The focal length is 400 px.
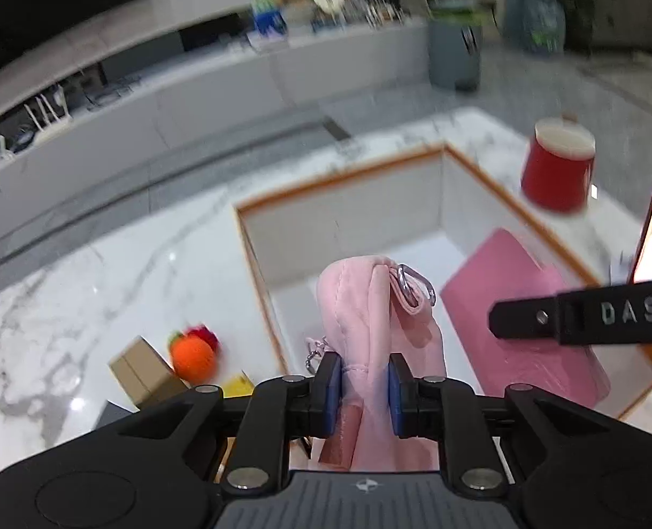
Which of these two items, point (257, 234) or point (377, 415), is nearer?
point (377, 415)

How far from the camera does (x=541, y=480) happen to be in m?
0.052

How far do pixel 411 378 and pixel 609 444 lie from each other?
0.059 meters

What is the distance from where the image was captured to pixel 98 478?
0.178 ft

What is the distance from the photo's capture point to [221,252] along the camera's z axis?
43.7 cm

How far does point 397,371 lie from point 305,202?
0.236 metres

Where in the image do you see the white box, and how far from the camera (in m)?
(349, 208), 0.346 m

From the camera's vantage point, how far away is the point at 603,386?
0.145 metres

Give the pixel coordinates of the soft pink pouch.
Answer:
(370, 316)

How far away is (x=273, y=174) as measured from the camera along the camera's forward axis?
53.1 cm

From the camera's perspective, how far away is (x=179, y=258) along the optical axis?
44.1 cm

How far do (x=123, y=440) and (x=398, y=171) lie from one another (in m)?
0.308

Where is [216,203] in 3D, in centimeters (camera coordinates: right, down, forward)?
(-14.6, -8.0, 50.5)

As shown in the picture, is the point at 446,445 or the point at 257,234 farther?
the point at 257,234

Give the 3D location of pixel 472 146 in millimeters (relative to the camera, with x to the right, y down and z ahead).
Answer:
(210, -172, 524)

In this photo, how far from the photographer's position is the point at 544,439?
0.211 ft

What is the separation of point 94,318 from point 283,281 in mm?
234

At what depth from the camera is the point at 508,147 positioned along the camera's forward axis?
515 mm

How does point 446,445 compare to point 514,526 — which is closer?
point 514,526
